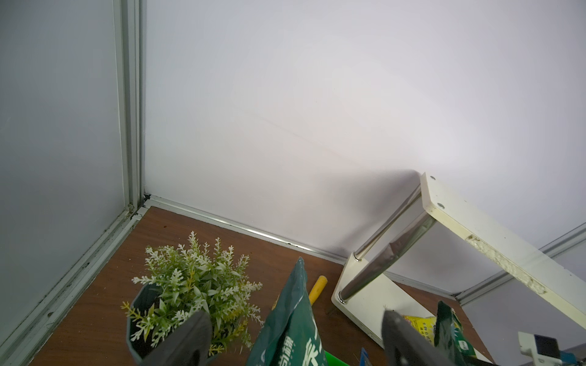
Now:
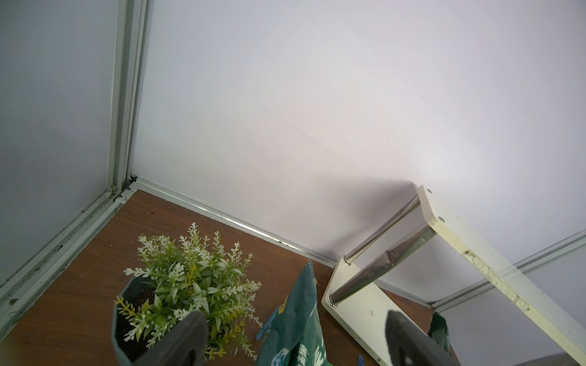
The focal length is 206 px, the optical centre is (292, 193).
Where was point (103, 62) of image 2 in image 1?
[108, 95]
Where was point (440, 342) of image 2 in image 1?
[447, 332]
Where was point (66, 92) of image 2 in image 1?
[78, 127]
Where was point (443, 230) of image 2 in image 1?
[443, 216]
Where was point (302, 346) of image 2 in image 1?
[288, 338]
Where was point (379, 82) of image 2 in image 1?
[365, 76]
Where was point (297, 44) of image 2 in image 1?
[279, 51]
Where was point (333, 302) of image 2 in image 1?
[343, 299]
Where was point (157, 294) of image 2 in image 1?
[162, 298]
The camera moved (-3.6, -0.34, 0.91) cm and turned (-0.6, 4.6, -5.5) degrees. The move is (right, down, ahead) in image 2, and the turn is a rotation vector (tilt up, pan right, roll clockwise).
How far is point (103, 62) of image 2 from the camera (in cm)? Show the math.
Same point in image 1: (108, 95)
Lens distortion: small, but non-square pixels can throw off triangulation
Depth ≈ 30.4 cm
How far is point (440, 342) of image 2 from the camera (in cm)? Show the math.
Same point in image 1: (447, 332)
Lens distortion: small, but non-square pixels can throw off triangulation
Depth ≈ 28.1 cm
